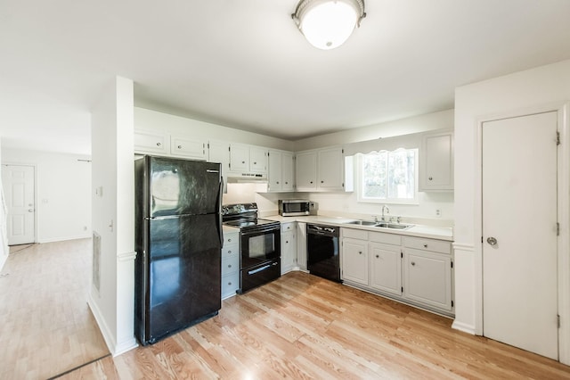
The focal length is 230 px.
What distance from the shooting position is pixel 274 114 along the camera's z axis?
3258 mm

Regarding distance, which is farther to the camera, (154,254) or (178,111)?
(178,111)

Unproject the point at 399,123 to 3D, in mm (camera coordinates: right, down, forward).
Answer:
(1742, -1010, 3527)

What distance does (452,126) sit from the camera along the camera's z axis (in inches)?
118

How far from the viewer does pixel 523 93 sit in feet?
6.81

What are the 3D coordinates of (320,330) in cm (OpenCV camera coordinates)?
(36, 144, 238)

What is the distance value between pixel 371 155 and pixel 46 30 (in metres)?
3.91

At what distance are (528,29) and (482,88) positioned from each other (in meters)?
0.81

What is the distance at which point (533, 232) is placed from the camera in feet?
6.71

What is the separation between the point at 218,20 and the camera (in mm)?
1412

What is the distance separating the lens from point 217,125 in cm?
370

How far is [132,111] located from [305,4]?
5.99 ft

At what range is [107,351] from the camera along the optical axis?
2117 mm

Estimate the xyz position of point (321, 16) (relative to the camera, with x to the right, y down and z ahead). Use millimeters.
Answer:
(195, -912, 1221)

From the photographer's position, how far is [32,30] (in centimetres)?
148

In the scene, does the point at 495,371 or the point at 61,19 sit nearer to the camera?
the point at 61,19

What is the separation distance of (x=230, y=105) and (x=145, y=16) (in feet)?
4.92

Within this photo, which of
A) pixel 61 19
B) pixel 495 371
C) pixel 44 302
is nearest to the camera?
pixel 61 19

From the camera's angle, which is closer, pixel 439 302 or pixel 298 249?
pixel 439 302

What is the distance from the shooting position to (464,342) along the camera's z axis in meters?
2.19

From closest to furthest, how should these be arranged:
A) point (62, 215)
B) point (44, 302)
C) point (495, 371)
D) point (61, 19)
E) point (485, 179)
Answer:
point (61, 19), point (495, 371), point (485, 179), point (44, 302), point (62, 215)

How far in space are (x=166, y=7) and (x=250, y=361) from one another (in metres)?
2.59

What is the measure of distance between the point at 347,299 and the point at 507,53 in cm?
293
